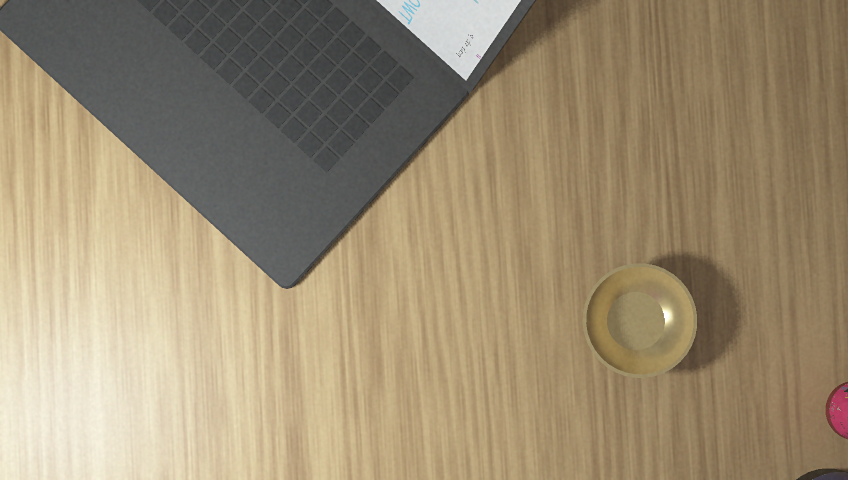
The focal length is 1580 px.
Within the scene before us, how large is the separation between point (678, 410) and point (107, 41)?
58.8 cm

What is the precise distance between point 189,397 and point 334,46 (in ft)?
1.077

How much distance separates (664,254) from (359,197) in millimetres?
268

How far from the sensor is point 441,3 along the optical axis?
131.6 centimetres

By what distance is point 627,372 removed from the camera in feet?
4.380

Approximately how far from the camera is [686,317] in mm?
1348

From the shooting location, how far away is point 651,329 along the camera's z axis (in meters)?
1.363

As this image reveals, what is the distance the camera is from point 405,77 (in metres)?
1.370

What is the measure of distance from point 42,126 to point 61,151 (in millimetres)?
28

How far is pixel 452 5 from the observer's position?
1309 mm

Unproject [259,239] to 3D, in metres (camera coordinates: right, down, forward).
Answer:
(-0.141, 0.000, 1.363)

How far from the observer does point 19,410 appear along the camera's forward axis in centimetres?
136.6

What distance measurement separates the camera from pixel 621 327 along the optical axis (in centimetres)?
136.4

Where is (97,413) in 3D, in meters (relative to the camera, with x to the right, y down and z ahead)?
(-0.281, 0.150, 1.366)
